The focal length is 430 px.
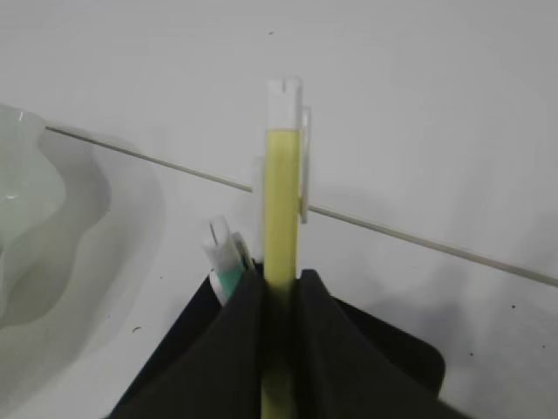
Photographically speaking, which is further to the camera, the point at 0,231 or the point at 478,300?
the point at 0,231

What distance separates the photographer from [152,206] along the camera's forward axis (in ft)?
0.958

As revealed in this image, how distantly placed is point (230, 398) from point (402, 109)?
0.287 metres

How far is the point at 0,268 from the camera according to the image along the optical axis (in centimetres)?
20.3

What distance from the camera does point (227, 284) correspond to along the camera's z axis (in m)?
0.121

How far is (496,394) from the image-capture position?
0.197 meters

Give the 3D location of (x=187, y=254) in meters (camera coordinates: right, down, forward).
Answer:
(-0.058, 0.038, 0.265)

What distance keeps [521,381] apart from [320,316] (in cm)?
16.2

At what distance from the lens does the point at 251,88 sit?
0.354m

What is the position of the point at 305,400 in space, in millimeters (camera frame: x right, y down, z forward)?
(5, 43, 89)

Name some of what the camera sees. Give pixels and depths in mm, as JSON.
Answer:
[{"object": "yellow pen", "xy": [281, 236], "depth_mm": 103}]

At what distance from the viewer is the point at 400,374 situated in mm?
71

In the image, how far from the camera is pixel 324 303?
96 millimetres

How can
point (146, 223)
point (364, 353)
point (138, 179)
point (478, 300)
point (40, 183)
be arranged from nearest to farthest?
1. point (364, 353)
2. point (478, 300)
3. point (40, 183)
4. point (146, 223)
5. point (138, 179)

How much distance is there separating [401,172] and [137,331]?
0.188m

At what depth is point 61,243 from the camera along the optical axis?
283mm

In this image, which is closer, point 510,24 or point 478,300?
point 478,300

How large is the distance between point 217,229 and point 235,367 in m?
0.048
